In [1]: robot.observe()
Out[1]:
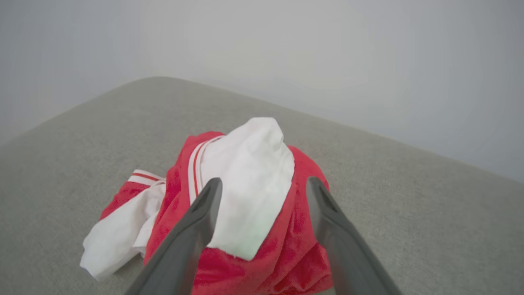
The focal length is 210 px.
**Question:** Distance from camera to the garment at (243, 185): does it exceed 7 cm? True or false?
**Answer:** true

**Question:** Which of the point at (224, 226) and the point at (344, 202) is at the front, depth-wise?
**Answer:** The point at (224, 226) is closer.

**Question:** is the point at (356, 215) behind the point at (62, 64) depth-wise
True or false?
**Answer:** false

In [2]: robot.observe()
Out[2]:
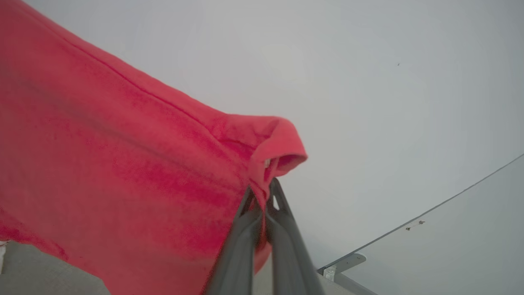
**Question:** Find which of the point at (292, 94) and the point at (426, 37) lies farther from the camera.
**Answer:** The point at (292, 94) sits farther back.

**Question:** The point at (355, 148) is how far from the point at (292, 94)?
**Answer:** Just about 14.3 cm.

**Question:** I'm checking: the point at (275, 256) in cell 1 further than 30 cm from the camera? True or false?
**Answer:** false

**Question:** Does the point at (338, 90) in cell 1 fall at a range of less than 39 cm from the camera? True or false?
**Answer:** false

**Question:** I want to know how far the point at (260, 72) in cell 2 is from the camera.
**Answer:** 33.0 cm.

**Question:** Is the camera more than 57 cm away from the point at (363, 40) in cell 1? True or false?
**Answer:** false

